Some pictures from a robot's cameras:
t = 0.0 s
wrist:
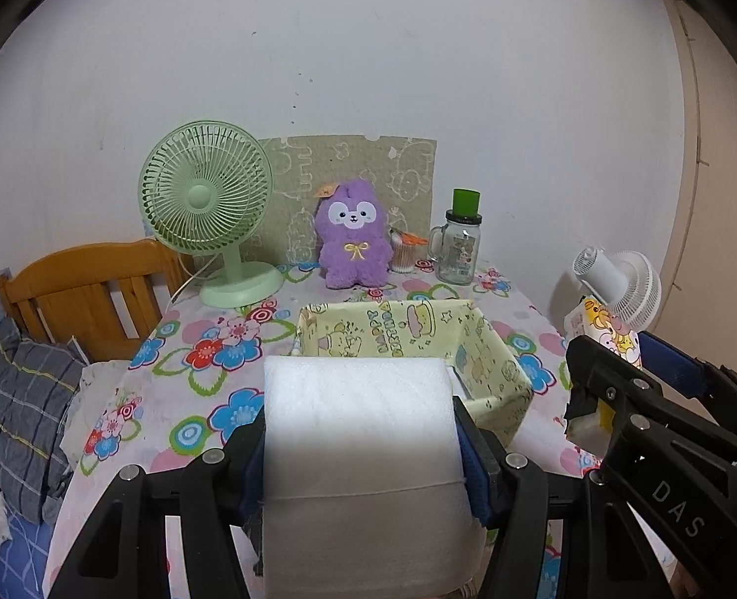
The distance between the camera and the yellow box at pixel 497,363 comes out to 26 cm.
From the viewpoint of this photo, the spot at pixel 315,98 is 51 cm away.
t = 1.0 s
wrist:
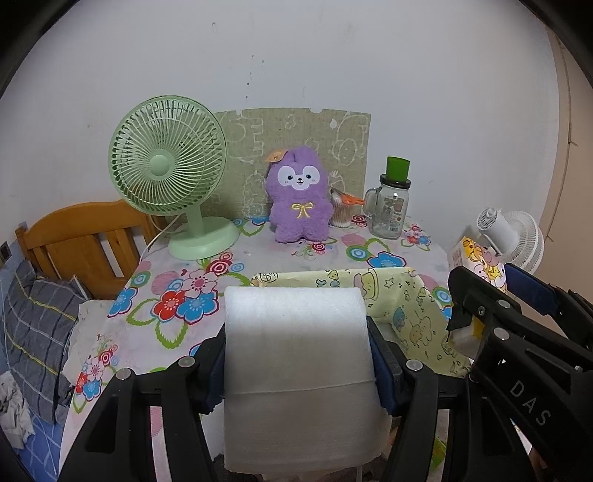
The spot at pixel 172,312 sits 32 cm from the camera.
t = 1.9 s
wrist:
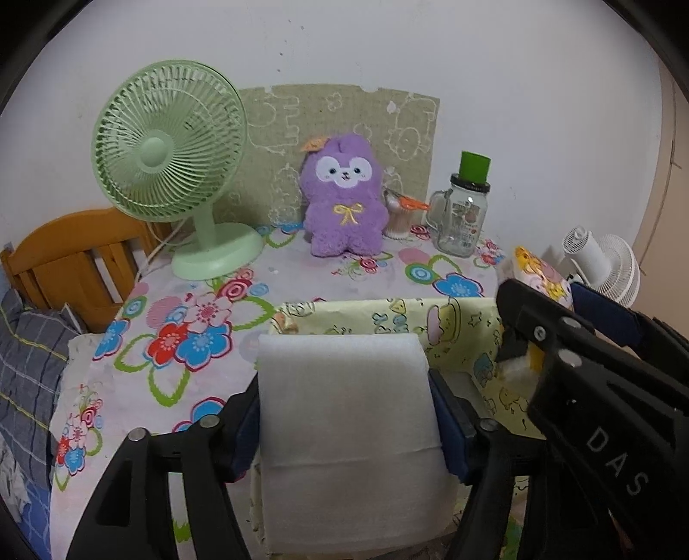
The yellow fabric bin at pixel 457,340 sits 22 cm from the camera.
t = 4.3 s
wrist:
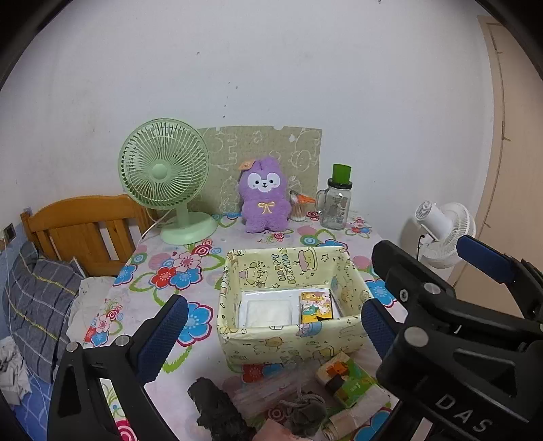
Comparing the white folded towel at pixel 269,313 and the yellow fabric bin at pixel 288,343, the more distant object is the white folded towel.
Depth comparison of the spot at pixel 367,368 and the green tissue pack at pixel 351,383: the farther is the spot at pixel 367,368.
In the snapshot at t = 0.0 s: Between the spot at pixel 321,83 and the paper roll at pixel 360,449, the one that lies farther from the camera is the spot at pixel 321,83.
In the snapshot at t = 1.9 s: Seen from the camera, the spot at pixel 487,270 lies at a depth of 42 cm.
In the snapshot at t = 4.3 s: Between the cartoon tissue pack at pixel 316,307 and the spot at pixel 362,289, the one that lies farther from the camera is the cartoon tissue pack at pixel 316,307.
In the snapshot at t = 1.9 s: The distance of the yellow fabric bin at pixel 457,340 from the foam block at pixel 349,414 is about 16 cm.
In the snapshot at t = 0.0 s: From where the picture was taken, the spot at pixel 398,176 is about 62 cm away.
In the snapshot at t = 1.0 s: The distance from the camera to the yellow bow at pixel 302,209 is 46 cm.
